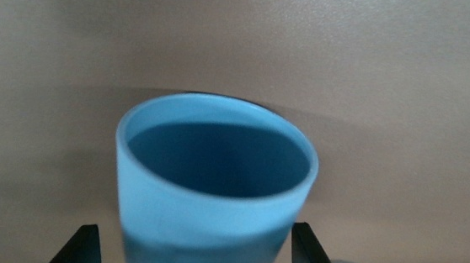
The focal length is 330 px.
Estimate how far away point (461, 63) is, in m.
0.148
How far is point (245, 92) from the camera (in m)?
0.156
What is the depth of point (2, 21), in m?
0.147
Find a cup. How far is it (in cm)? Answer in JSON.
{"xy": [218, 172], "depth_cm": 17.0}
